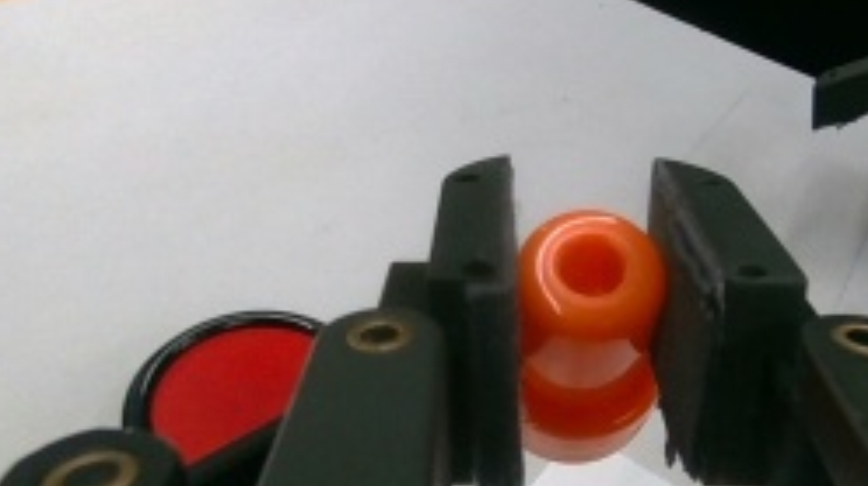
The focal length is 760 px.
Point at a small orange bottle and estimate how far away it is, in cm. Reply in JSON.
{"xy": [593, 281], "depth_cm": 10.2}
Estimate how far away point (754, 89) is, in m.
0.451
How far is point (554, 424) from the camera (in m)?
0.104
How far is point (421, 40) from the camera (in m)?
0.407
